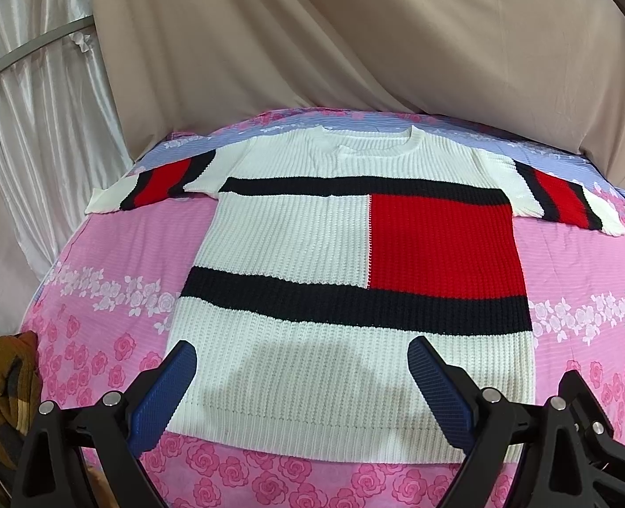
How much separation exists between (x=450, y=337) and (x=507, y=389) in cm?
9.1

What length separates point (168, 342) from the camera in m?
0.263

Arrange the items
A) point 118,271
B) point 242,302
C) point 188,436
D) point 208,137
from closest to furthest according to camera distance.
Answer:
point 188,436 → point 242,302 → point 118,271 → point 208,137

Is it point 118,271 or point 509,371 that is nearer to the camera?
point 509,371

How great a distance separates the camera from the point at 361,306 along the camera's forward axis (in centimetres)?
27.6

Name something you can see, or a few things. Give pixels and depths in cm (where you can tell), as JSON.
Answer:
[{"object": "red block", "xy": [444, 247], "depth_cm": 30.9}, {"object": "pink rose-printed bedsheet", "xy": [80, 292], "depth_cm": 33.1}, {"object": "crumpled brown cloth", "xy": [1, 386]}]

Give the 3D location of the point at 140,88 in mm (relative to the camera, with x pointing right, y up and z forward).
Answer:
(-434, 432, 496)

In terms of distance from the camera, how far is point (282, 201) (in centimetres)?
38.7

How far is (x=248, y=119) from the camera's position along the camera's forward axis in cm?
69.1

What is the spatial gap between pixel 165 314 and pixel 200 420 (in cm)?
14.7

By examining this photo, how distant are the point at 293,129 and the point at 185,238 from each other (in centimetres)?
31.5

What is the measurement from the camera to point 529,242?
12.34 inches

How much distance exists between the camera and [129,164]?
597 mm

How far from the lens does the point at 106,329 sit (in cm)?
28.9

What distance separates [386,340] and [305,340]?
81 mm

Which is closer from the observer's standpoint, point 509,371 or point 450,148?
point 509,371

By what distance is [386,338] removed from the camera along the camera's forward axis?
0.830ft

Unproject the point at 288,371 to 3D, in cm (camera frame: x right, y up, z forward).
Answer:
(-2.2, -11.3, 24.4)
